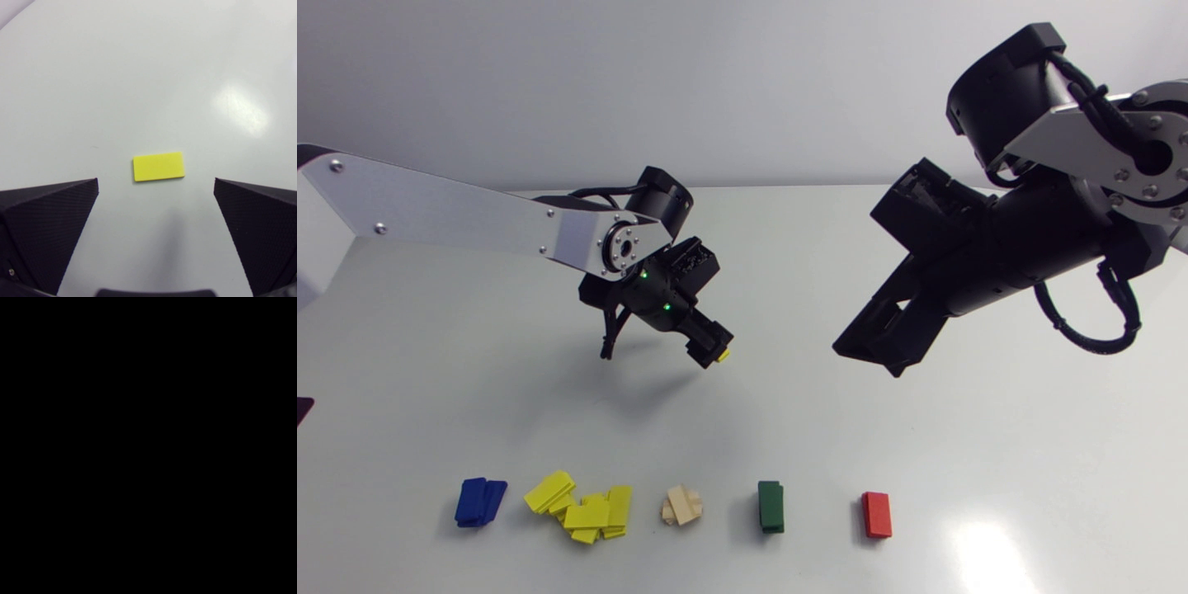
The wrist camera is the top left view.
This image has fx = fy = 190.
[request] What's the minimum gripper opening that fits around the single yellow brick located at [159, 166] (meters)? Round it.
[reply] 0.02 meters
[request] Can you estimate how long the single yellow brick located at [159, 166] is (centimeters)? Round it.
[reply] 4 centimeters
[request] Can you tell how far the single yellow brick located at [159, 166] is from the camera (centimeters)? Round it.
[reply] 16 centimeters
